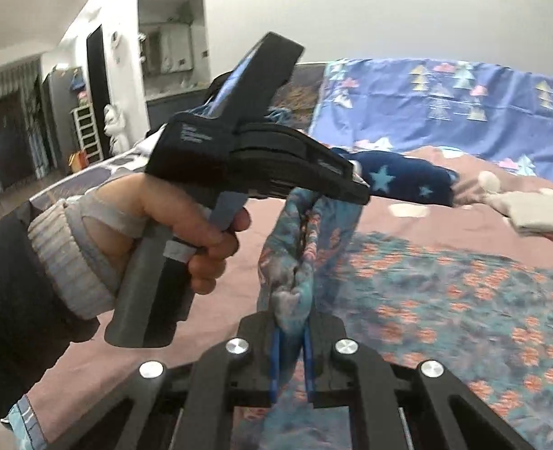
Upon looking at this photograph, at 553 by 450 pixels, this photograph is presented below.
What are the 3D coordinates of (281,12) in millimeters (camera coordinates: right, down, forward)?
(14, -1189, 1221)

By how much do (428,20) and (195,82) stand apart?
3217 mm

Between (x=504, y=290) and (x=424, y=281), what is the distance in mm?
97

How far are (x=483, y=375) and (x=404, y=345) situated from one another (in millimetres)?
77

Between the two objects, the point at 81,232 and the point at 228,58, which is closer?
the point at 81,232

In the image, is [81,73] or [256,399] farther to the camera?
[81,73]

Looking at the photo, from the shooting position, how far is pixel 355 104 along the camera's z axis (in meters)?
1.055

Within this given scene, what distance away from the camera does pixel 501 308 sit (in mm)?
198

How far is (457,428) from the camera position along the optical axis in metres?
0.039

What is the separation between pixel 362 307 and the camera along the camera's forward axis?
0.241m

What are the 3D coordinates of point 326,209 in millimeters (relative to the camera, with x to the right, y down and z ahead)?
(28, -9, 156)

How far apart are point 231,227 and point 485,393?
22.9 cm

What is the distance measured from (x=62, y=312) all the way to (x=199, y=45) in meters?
3.944

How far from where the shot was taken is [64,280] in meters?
0.127

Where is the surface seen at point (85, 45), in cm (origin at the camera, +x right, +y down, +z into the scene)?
(-283.1, -257.2, 267.7)

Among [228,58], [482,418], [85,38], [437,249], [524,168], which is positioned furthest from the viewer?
[85,38]

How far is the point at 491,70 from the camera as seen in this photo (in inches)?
28.05

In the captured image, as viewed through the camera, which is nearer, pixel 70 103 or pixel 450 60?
pixel 450 60

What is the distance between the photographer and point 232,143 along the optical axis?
143 millimetres

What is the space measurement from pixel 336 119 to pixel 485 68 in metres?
0.688

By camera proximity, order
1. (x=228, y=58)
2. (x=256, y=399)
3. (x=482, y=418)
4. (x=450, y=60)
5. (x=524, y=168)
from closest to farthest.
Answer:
1. (x=482, y=418)
2. (x=256, y=399)
3. (x=524, y=168)
4. (x=450, y=60)
5. (x=228, y=58)

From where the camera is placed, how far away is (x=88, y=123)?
3.170 m

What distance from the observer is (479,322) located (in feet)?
0.637
